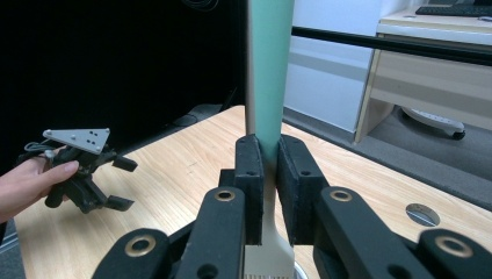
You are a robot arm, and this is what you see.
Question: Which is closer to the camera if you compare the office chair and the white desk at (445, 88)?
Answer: white desk

